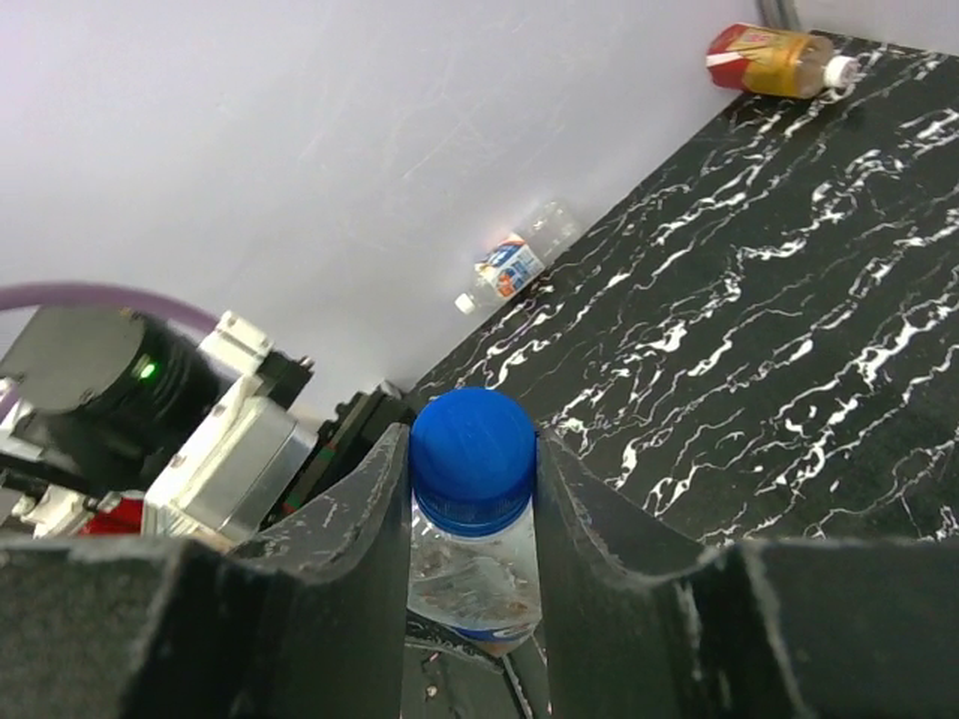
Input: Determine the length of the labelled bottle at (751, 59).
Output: Probably 0.183 m.
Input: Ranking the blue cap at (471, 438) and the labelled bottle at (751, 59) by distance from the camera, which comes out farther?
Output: The labelled bottle is the farther one.
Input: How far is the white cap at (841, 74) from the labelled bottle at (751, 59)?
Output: Around 0.107 m.
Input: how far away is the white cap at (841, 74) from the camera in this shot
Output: Maybe 0.633 m.
